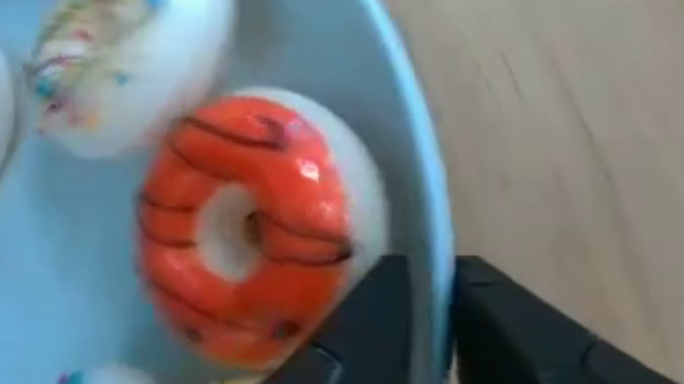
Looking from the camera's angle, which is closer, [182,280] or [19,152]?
[182,280]

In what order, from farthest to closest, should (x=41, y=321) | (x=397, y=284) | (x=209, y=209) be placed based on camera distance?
(x=41, y=321) > (x=209, y=209) > (x=397, y=284)

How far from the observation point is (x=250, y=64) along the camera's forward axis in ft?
0.435

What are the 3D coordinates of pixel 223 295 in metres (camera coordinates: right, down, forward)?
(-0.020, 0.018, 0.116)

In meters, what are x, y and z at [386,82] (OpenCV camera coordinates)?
(0.008, -0.019, 0.115)

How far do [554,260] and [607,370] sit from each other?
60 millimetres

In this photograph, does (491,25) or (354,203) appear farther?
(491,25)

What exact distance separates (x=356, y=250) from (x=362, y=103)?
0.027 meters

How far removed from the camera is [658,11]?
0.120m

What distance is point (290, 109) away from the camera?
11.4 cm

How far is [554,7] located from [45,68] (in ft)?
0.322

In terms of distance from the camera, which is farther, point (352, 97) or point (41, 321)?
point (41, 321)

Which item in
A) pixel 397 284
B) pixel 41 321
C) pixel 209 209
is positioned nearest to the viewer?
pixel 397 284

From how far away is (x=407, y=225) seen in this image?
0.369ft

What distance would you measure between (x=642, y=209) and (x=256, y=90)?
0.074m

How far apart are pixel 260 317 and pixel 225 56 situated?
0.052 m

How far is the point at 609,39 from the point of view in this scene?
123 millimetres

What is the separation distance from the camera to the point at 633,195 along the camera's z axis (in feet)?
0.399

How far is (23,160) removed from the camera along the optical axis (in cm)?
16.1

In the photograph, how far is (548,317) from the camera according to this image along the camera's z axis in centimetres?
8.2

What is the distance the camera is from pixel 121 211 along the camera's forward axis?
150 mm

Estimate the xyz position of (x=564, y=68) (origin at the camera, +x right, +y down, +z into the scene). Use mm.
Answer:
(43, -24, 126)
